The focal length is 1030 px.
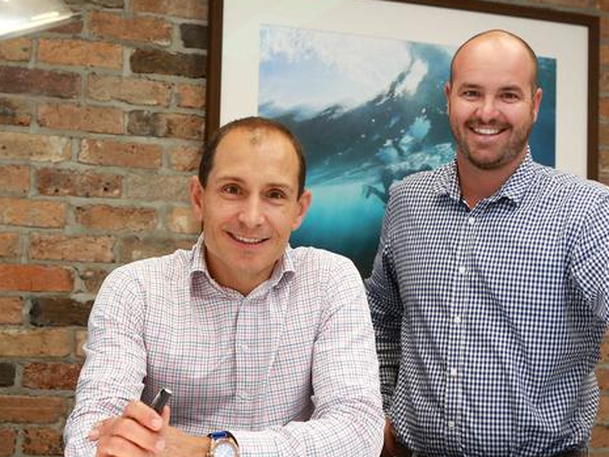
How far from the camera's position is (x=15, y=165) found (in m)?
2.64

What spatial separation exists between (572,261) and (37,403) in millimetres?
1389

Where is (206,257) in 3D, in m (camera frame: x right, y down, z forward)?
(-0.18, 0.05, 1.89)

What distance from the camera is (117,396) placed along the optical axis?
1644 mm

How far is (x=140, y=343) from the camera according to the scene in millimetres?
1767

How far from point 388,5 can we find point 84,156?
956mm

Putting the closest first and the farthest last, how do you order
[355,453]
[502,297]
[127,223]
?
[355,453] → [502,297] → [127,223]

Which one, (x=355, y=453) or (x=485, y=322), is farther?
(x=485, y=322)

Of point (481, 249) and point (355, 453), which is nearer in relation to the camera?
point (355, 453)

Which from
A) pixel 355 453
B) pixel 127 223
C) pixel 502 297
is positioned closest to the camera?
pixel 355 453

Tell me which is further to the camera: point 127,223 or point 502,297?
point 127,223

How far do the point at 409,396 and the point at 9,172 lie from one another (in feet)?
3.87

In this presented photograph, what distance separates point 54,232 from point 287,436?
1261 mm

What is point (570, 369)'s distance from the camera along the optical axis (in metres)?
2.10

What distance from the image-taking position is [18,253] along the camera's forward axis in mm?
2635

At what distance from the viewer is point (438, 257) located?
7.20ft

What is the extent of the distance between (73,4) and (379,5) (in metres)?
0.84

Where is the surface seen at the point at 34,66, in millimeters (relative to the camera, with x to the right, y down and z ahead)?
(-692, -417, 2678)

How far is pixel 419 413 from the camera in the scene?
214cm

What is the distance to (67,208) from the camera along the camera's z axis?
105 inches

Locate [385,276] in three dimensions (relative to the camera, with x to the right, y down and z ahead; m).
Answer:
(0.19, 0.11, 2.37)

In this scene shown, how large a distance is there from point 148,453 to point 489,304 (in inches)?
38.0

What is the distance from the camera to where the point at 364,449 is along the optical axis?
1.69m
